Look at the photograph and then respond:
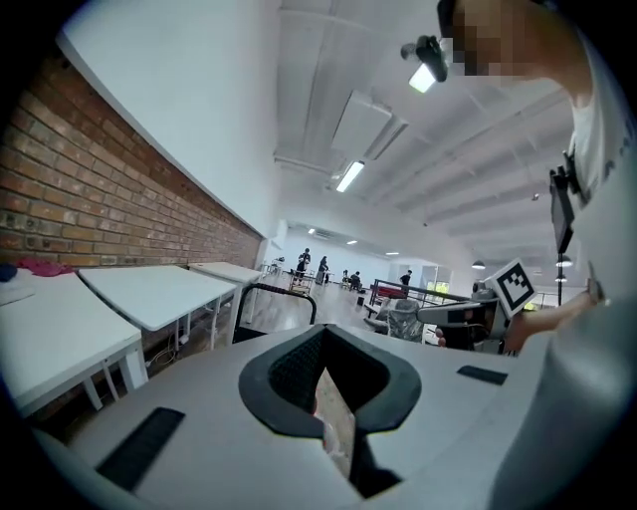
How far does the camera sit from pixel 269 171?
8.119 feet

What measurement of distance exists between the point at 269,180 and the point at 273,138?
2.614 feet

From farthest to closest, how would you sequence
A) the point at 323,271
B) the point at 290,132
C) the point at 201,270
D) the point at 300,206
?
1. the point at 323,271
2. the point at 300,206
3. the point at 290,132
4. the point at 201,270

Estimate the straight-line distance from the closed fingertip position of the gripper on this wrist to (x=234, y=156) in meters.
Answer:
1.719

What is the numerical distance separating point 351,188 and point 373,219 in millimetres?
1172

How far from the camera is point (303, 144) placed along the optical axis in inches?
96.49

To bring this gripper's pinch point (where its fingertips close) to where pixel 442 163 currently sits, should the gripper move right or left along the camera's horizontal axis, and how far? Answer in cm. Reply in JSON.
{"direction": "right", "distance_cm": 224.1}

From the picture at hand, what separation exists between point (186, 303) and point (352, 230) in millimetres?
4251

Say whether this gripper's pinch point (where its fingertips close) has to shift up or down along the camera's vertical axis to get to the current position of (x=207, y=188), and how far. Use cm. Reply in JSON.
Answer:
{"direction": "up", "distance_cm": 57.4}

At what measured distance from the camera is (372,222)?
4.453 metres

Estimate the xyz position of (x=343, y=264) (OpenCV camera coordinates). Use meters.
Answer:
(0.864, 0.425, 5.360)

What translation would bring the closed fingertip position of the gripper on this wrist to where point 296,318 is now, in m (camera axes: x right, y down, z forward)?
(-0.437, 1.130, 2.451)

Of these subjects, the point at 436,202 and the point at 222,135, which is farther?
the point at 436,202

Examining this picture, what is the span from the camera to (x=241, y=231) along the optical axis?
235.3 centimetres

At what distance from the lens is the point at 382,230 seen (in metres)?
4.466

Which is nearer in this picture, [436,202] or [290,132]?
[290,132]

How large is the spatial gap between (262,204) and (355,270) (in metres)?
3.913

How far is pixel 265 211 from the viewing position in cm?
301.5

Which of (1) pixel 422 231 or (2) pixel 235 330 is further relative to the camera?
(1) pixel 422 231

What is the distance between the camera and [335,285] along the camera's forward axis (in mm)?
5257

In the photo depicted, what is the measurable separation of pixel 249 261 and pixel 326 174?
2.534 meters

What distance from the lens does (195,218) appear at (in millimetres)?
1113

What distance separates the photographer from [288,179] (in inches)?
152.41

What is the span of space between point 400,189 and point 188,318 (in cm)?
467.2

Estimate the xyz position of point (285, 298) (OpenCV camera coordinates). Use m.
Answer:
(-0.876, 1.152, 3.640)

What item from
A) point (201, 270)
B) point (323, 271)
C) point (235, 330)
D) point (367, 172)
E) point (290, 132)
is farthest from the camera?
point (323, 271)

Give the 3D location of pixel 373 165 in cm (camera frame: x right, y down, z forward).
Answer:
(118.9, -192.3, 294.9)
